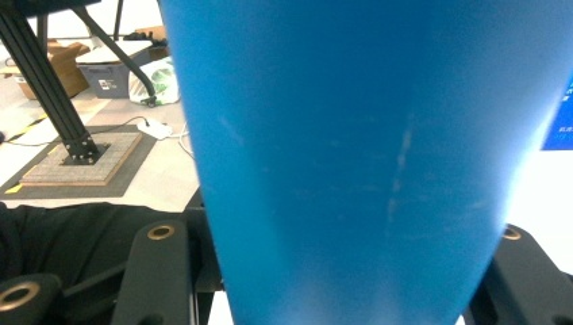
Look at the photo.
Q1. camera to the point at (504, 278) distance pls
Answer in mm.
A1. Roughly 61 mm from the viewpoint.

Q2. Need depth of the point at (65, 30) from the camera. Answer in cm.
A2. The point at (65, 30) sits about 317.8 cm away.

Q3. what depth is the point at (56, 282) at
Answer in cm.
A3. I'd say 6.1 cm.

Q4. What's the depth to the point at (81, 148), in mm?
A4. Around 1782 mm.

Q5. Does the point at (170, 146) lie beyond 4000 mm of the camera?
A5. no

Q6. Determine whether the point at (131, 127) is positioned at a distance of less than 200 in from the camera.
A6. yes

